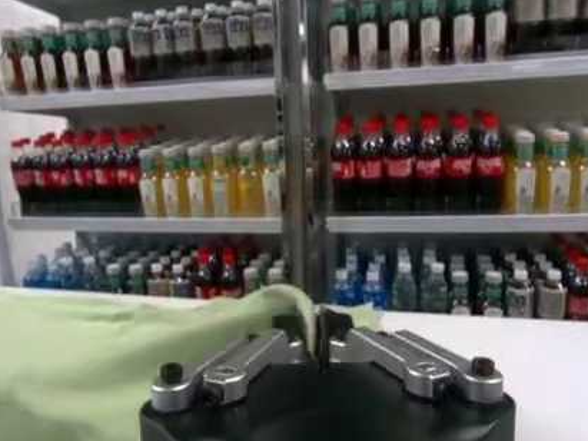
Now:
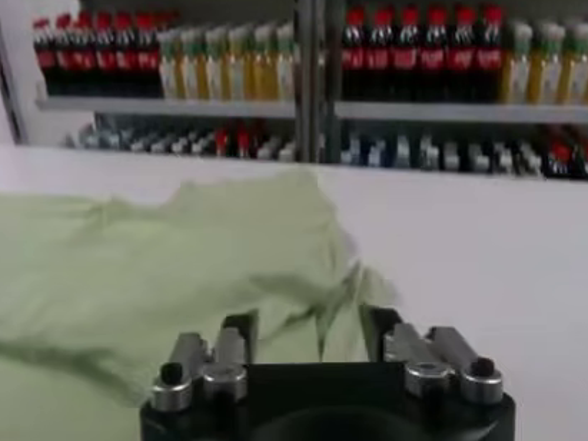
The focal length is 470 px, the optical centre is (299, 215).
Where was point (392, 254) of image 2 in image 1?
out of view
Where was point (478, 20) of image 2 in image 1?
[474, 127]
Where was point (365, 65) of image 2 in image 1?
[357, 175]
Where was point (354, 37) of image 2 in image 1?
[343, 148]
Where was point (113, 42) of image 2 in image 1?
[92, 159]
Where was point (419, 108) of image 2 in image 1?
[419, 219]
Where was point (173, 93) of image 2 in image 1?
[154, 209]
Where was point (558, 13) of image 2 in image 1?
[556, 118]
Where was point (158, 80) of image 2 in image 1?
[137, 196]
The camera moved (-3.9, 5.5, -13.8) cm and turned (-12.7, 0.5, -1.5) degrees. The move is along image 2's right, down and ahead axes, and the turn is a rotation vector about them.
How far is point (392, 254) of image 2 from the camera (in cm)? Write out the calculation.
In image 1: out of view, so can't triangulate
Depth by eye ≈ 42.2 cm
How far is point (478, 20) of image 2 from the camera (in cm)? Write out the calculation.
In image 1: (474, 127)
Lens distortion: small
Corrected for the turn = (474, 127) rotated by (12.7, -0.5, 1.5) degrees = (485, 18)
Parallax in x = 485 − 478 = 7 px, too small to triangulate
Depth by eye ≈ 122.7 cm
